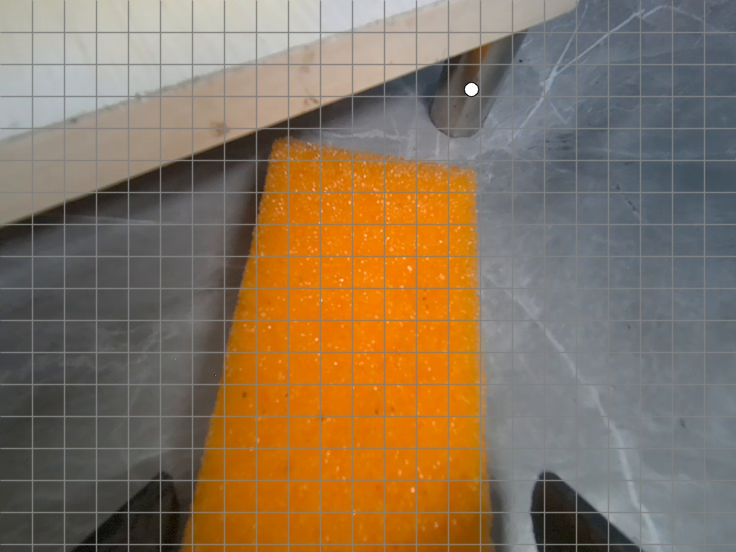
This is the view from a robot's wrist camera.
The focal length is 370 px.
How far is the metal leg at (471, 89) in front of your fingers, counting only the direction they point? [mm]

95

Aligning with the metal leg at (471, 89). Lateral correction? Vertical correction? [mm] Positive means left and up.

(-46, 86)

